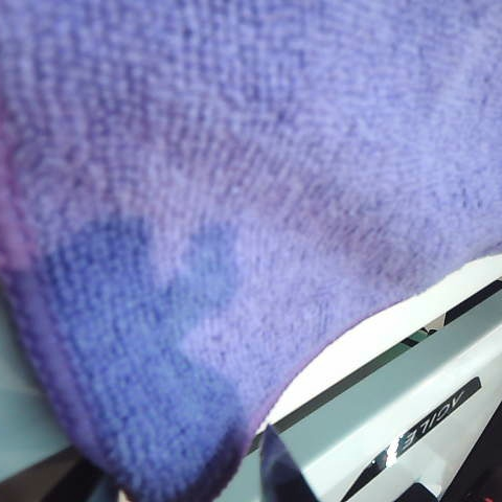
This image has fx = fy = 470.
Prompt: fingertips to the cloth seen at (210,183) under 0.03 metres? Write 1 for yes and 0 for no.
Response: 0

